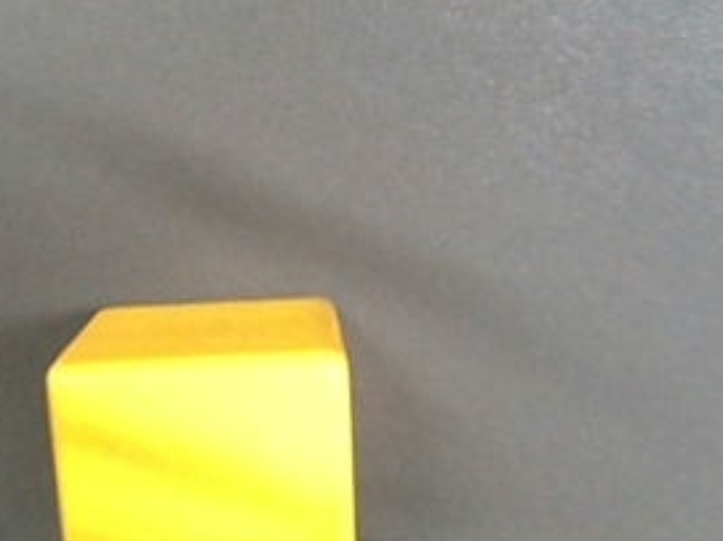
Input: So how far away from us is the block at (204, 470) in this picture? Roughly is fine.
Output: 18 cm
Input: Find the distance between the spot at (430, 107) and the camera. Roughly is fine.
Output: 22 cm
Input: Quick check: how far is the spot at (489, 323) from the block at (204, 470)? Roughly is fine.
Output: 8 cm
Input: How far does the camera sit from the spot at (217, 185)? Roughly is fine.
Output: 21 cm
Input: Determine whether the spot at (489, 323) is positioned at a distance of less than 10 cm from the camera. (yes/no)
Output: no
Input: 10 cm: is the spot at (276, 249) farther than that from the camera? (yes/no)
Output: yes
